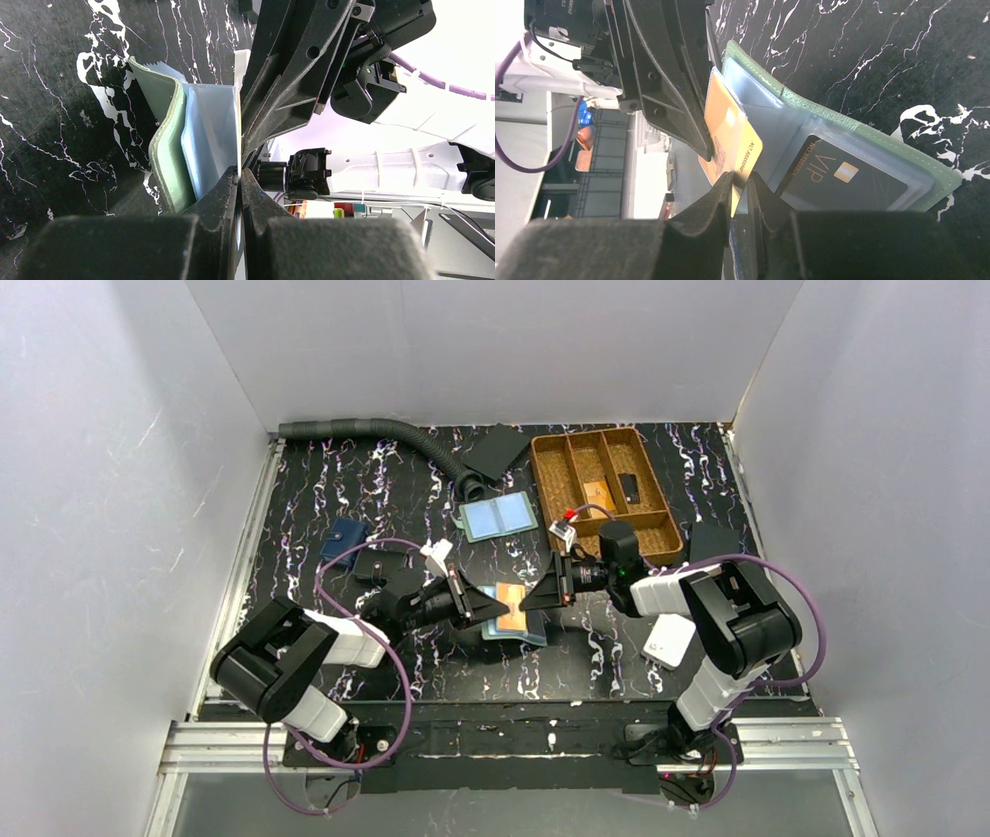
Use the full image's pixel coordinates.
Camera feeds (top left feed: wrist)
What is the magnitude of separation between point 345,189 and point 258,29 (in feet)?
1.151

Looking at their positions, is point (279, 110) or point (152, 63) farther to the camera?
point (152, 63)

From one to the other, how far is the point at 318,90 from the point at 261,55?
0.056 metres

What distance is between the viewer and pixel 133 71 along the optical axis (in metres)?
0.204

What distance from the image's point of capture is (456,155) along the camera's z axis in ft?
1.210

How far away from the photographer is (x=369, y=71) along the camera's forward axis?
10.58 inches

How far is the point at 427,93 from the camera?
0.279 m

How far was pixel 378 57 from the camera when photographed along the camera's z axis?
253mm

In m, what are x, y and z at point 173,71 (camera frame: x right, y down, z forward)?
(-0.070, -0.072, 0.256)

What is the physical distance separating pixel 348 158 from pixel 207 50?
0.294 m

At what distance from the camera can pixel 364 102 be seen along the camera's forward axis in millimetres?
273

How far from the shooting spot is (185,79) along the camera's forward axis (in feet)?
0.913

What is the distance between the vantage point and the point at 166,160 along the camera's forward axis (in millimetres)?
116

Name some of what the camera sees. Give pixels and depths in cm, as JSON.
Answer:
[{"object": "card holder", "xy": [166, 158], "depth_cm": 11.6}]

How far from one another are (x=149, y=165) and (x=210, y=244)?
194mm

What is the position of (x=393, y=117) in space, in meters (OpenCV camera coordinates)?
(0.179, -0.030, 0.297)

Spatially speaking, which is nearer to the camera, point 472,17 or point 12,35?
point 12,35

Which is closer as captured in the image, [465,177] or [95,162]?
[95,162]
